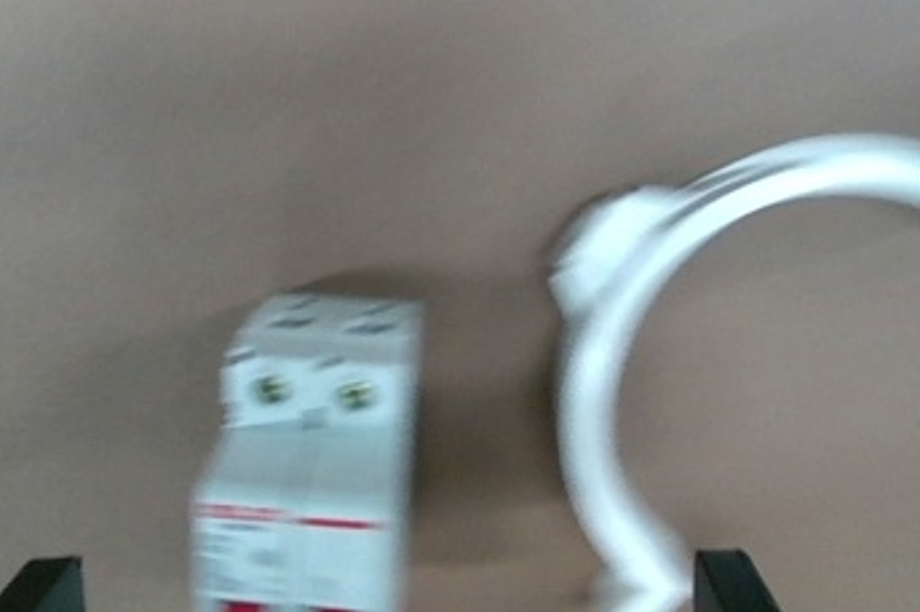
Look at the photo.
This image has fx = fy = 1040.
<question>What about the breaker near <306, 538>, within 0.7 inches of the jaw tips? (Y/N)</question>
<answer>N</answer>
